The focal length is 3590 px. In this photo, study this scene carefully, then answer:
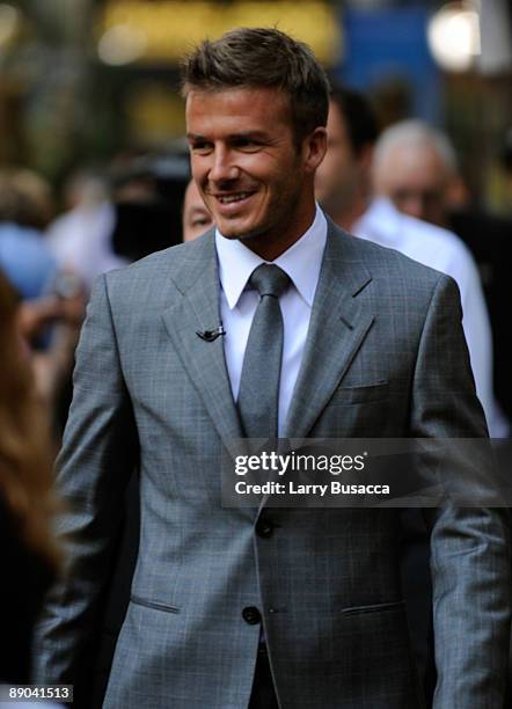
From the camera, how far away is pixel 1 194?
60.3 ft

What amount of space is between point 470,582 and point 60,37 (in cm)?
3298

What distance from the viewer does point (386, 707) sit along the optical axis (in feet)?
25.4

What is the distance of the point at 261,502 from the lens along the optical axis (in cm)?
760

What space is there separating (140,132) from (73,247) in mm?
20834

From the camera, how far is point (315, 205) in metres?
8.17

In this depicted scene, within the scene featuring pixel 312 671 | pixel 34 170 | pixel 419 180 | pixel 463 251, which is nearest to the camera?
pixel 312 671

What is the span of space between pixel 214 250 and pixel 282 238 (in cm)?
19

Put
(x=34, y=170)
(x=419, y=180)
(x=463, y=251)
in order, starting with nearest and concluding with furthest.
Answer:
(x=463, y=251)
(x=419, y=180)
(x=34, y=170)

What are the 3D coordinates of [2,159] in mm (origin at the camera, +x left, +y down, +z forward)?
(1250, -964, 17719)

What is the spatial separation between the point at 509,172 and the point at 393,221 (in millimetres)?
3321

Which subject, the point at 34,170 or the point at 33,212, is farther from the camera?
the point at 34,170

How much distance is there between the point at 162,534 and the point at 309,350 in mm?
508

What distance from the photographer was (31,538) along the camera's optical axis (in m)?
5.34

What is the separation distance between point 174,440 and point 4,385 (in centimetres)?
220

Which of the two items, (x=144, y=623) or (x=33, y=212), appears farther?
(x=33, y=212)

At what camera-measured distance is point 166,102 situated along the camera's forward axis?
143 ft

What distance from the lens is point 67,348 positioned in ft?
51.3

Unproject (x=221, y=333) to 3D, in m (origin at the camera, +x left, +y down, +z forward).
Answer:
(0.07, -0.05, 7.82)

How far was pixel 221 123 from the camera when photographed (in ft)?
25.5

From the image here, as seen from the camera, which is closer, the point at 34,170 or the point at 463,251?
the point at 463,251

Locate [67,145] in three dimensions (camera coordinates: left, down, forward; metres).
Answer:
(2.19, -2.43, 41.66)

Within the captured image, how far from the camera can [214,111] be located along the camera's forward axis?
7.79 metres
